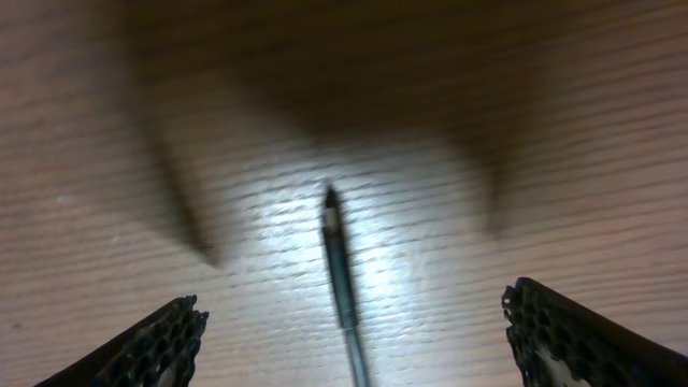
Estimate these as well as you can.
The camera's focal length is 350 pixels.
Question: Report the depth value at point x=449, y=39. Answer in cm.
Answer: 8.2

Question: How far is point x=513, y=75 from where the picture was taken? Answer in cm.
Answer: 8.6

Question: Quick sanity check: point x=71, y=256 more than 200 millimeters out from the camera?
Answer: no

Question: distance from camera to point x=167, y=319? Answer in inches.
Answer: 3.2

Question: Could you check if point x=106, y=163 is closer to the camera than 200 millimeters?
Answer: yes

